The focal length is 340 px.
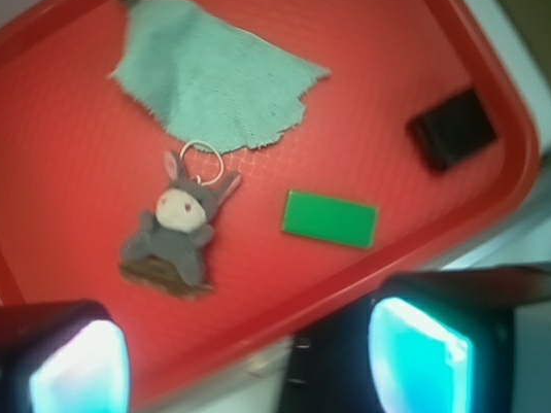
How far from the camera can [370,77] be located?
0.805 ft

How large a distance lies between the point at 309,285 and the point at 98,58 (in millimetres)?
231

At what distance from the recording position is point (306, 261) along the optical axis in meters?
0.243

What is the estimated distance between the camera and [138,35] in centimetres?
22.2

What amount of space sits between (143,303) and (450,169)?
233 millimetres

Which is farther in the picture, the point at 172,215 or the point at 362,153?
the point at 362,153

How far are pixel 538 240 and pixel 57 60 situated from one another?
387 mm

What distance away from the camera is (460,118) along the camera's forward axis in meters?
0.227

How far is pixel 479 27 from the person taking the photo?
238 millimetres

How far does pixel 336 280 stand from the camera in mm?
239

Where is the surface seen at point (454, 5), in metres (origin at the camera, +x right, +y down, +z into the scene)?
(0.129, -0.144, 0.237)

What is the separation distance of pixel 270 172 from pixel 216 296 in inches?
3.80

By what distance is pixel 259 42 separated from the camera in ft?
0.792

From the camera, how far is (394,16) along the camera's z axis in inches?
9.71

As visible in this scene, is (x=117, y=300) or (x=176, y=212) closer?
(x=176, y=212)

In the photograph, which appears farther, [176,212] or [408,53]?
[408,53]

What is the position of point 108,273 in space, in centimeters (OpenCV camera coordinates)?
(-12.3, 5.0, 24.1)

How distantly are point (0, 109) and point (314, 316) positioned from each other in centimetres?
28.7

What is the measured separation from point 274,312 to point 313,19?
21.4 centimetres

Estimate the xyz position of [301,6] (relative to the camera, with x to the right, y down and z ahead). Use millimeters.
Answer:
(20, -147, 245)

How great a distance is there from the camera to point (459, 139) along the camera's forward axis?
8.93 inches
